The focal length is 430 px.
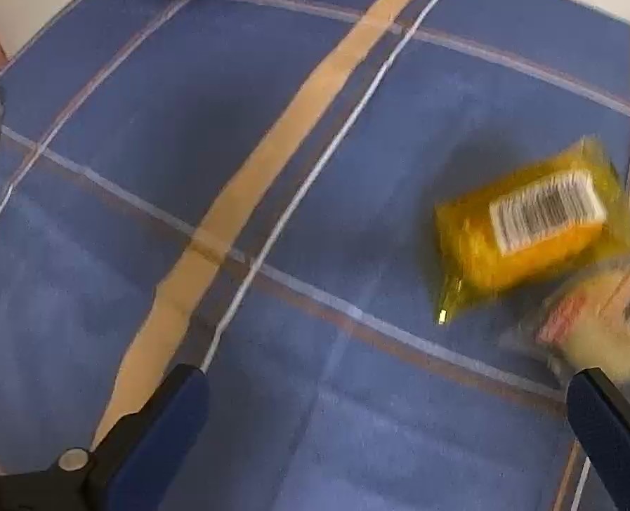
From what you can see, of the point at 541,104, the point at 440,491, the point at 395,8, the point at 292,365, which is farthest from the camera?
the point at 395,8

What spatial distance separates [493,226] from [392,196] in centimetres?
7.5

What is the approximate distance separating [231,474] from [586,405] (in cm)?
16.4

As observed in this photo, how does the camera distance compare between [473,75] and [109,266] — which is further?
[473,75]

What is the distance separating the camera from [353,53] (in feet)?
0.981

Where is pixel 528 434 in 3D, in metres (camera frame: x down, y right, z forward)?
(0.089, 0.100, 0.178)

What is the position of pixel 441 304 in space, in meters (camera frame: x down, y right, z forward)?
(0.025, 0.064, 0.211)

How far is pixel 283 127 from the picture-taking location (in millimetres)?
274

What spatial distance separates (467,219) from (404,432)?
10.5cm

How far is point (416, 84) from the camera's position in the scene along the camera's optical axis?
27.8 centimetres

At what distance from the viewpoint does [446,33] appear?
301 millimetres

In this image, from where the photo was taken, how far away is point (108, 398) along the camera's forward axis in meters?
0.211

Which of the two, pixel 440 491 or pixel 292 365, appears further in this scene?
pixel 292 365

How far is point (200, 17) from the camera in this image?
349mm

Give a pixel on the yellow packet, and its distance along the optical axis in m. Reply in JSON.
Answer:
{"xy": [530, 224], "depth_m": 0.165}

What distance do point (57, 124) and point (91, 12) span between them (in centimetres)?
18.8

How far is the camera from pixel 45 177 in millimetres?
288

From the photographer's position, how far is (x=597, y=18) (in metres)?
0.305
